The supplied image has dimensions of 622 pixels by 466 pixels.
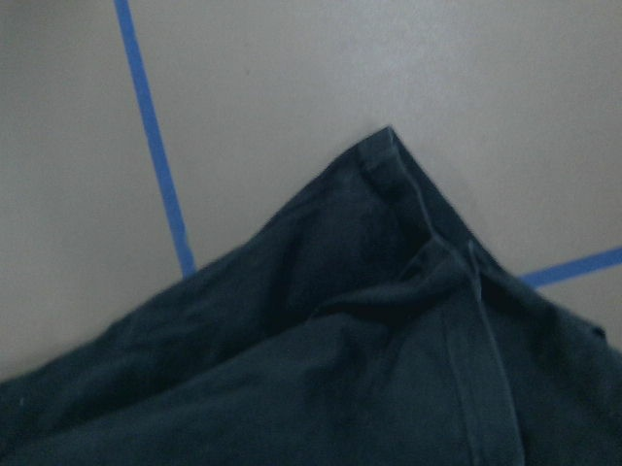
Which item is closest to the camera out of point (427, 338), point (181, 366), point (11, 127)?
point (427, 338)

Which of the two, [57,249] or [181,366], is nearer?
[181,366]

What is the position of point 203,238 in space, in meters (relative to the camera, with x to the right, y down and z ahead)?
(-0.069, 0.004, 0.286)

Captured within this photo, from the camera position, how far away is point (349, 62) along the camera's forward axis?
0.295 m

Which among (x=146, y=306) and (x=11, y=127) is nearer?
(x=146, y=306)

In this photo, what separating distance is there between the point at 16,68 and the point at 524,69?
347 mm

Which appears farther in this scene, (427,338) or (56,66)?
(56,66)

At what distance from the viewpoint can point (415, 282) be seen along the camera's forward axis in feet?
0.811

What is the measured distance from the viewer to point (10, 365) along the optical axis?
28.5cm

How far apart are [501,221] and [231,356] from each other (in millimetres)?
179

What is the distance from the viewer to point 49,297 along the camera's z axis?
0.951 feet

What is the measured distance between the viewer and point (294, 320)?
10.33 inches

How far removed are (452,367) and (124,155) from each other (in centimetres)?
24.1

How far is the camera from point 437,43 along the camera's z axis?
0.292 meters

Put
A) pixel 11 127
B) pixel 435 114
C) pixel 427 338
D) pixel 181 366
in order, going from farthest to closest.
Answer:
1. pixel 11 127
2. pixel 435 114
3. pixel 181 366
4. pixel 427 338

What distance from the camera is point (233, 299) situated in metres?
0.264

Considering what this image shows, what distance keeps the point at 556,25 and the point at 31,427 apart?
404mm

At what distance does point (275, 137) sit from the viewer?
0.959 ft

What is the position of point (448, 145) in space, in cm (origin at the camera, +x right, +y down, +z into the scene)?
(8.5, -5.4, 28.1)

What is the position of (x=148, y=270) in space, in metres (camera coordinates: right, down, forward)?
(-0.104, 0.025, 0.286)

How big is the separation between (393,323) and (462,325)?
0.037 meters

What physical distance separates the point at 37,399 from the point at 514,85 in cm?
34.8

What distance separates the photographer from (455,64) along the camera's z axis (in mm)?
288
